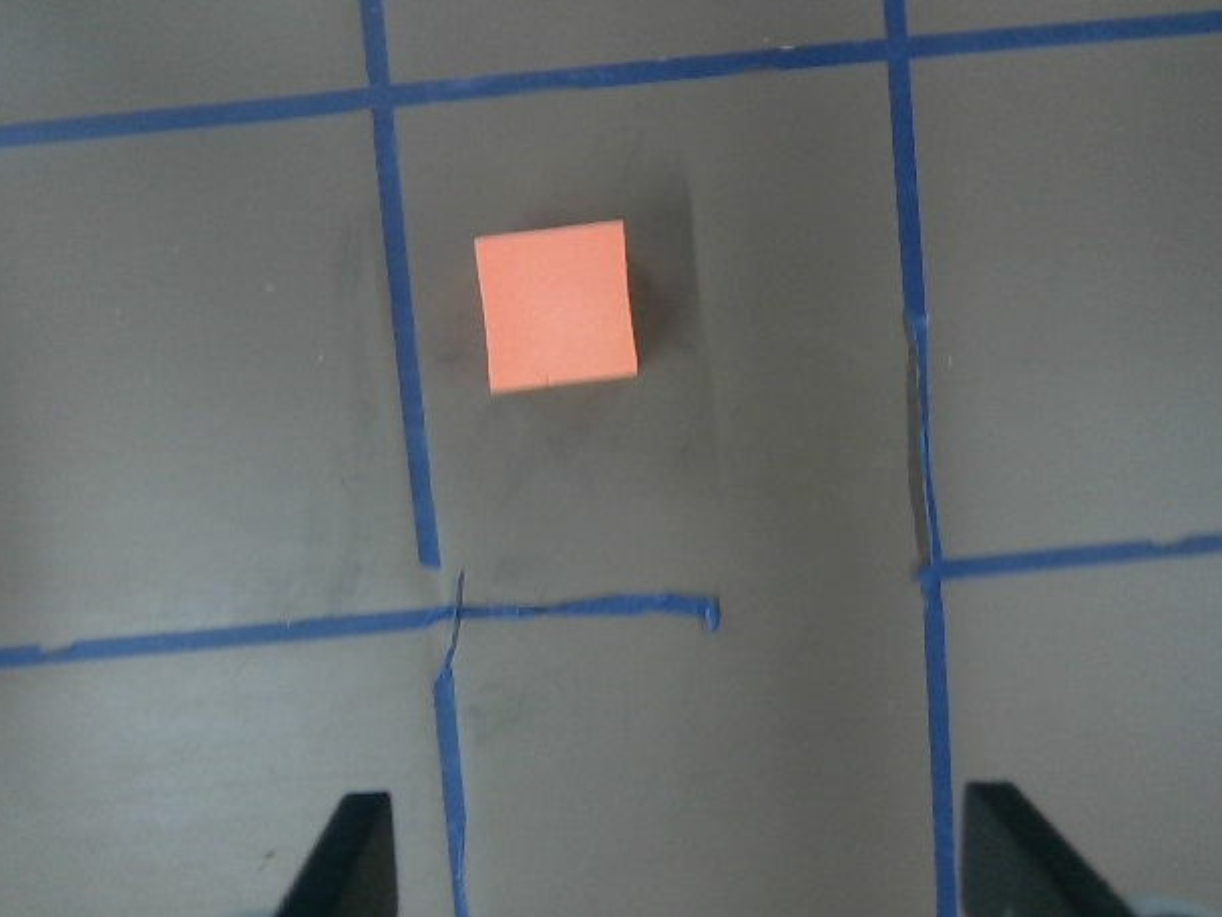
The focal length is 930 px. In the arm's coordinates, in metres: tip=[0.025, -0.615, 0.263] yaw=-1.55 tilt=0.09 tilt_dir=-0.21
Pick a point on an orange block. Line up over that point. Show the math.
Orange block: pixel (555, 292)
Going straight down, the gripper lands at: (622, 582)
Error right in the image ≈ -0.026 m
Error up in the image ≈ 0.127 m
Image right, in the arm's axes = (cos(yaw), sin(yaw)) = (cos(-1.55), sin(-1.55)) = (0.021, -1.000)
Image up, in the arm's axes = (-sin(yaw), cos(yaw)) = (1.000, 0.021)
Move = error right × image right + error up × image up = -0.026 × (0.021, -1.000) + 0.127 × (1.000, 0.021) = (0.126, 0.029) m
Target = tip + move = (0.025, -0.615) + (0.126, 0.029) = (0.151, -0.586) m
Distance to move = √(0.126² + 0.029²) = 0.129 m
Already lined up (within 0.02 m)? 0.129 ≥ 0.02, so no
